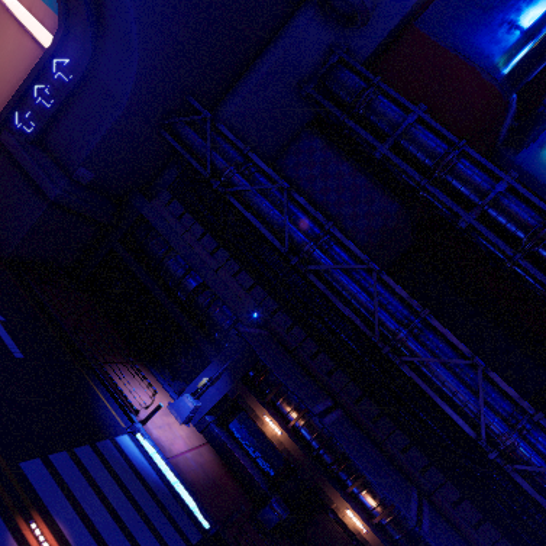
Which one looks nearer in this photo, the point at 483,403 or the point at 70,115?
the point at 483,403

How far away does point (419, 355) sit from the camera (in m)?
17.0

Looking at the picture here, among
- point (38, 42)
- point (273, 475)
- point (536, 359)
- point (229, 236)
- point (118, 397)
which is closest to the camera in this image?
point (118, 397)

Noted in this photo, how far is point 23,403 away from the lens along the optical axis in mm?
13750

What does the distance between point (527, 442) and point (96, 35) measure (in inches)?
898

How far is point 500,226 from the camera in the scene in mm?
21001

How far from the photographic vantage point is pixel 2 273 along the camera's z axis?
19.1 metres

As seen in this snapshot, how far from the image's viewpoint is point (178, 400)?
19.9m

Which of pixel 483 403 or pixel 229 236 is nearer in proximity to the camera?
pixel 483 403

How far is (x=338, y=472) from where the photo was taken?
61.5ft

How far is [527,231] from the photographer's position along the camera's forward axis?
2018cm

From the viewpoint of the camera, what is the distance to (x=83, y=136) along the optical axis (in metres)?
20.2

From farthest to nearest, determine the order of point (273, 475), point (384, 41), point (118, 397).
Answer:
point (384, 41)
point (273, 475)
point (118, 397)

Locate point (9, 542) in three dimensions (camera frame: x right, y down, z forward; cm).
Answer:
(-605, 619, 972)

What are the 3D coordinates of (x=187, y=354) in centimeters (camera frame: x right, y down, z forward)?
(-414, 401, 2175)

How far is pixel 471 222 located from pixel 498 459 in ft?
32.2

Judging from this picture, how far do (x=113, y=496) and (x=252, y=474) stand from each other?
296 inches

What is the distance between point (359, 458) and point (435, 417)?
19.2 ft

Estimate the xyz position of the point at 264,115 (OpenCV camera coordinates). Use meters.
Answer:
(-0.52, -7.70, 24.18)

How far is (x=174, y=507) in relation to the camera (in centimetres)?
1506

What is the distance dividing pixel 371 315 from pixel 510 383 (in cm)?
1455

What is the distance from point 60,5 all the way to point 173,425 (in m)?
18.3
